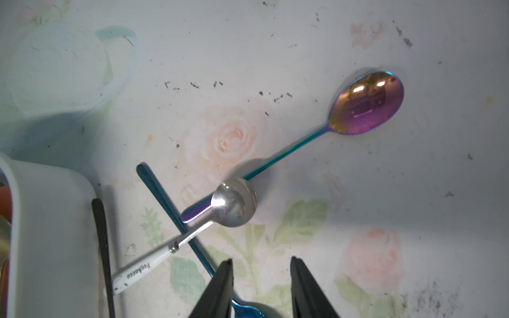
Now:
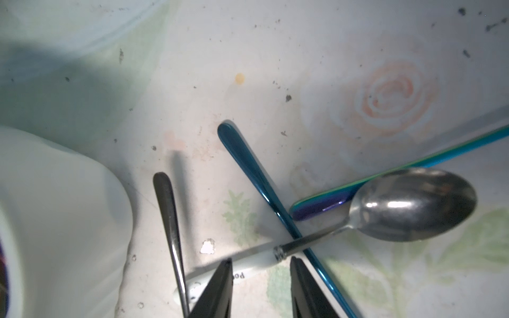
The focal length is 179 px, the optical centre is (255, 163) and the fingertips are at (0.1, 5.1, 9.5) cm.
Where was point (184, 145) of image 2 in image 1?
[118, 181]
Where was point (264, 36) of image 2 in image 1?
[163, 113]
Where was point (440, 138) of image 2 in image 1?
[260, 161]
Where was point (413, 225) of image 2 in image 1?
[237, 214]
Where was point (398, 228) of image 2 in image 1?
[232, 216]
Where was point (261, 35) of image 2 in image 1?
[161, 112]
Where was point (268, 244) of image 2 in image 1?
[169, 242]
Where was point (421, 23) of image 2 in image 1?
[242, 100]
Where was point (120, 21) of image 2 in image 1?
[83, 110]
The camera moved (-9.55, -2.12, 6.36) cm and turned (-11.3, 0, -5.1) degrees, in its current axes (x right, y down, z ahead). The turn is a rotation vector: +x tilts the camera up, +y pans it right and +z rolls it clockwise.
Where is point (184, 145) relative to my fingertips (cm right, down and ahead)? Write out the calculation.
Same point in image 1: (118, 181)
Lens distortion: small
Without the rotation = (118, 181) rotated by (11.3, 0, 5.1) degrees = (118, 133)
Disparity in x = 118 - 184 = -66 px
Pixels from centre = 118 - 255 = -137 px
Depth = (focal length × move right - pixels from centre × move ahead) / disparity = (179 × (-9.55) - (-137) × 6.36) / (-66) = (-1709.45 - (-871.32)) / (-66) = -838.13 / (-66) = 12.7 cm
Right of the camera = (x - centre x) × depth / focal length = (184 - 255) × 12.7 / 179 = -5.0 cm
Down from the camera = (y - centre y) × depth / focal length = (145 - 163) × 12.7 / 179 = -1.3 cm
Offset = (right, down, depth) - fingertips = (-5.0, -1.3, 12.7) - (0.1, 5.1, 9.5) = (-5.1, -6.4, 3.2) cm
Between the fingers? no
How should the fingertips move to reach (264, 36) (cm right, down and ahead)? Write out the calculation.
Same point in image 1: (163, 113)
Lens distortion: small
Without the rotation = (163, 113) rotated by (11.3, 0, 5.1) degrees = (162, 63)
Disparity in x = 162 - 264 = -102 px
Pixels from centre = 162 - 255 = -93 px
Depth = (focal length × move right - pixels from centre × move ahead) / disparity = (179 × (-9.55) - (-93) × 6.36) / (-102) = (-1709.45 - (-591.48)) / (-102) = -1117.97 / (-102) = 11.0 cm
Right of the camera ≈ 0.5 cm
Down from the camera ≈ -7.3 cm
Offset = (right, down, depth) - fingertips = (0.5, -7.3, 11.0) - (0.1, 5.1, 9.5) = (0.4, -12.4, 1.5) cm
Between the fingers? no
